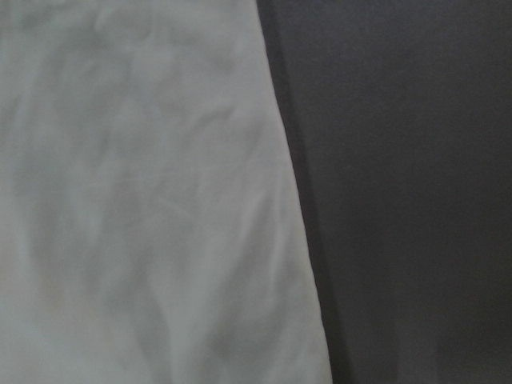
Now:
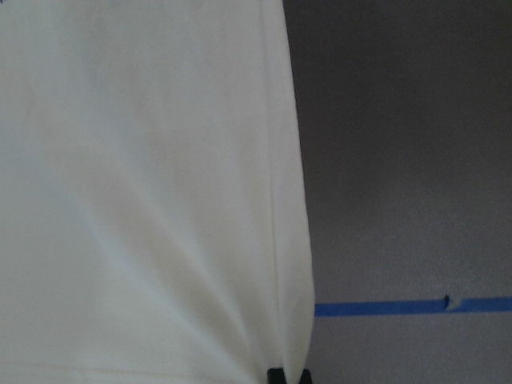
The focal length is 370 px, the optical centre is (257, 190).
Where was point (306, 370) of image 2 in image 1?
out of view
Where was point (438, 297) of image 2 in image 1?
out of view
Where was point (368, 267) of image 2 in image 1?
out of view
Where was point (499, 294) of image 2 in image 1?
out of view
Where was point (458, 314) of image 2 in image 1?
out of view
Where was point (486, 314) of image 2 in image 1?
out of view
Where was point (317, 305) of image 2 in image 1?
out of view
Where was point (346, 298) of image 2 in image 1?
out of view
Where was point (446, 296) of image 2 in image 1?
out of view
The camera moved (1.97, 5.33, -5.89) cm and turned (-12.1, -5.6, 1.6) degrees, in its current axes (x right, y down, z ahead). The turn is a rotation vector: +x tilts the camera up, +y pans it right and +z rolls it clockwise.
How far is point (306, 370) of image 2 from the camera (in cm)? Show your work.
Same point in image 1: out of view, so can't triangulate
Estimated depth ≈ 14.9 cm
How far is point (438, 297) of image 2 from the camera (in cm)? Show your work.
Same point in image 1: out of view, so can't triangulate
Estimated depth ≈ 23.2 cm
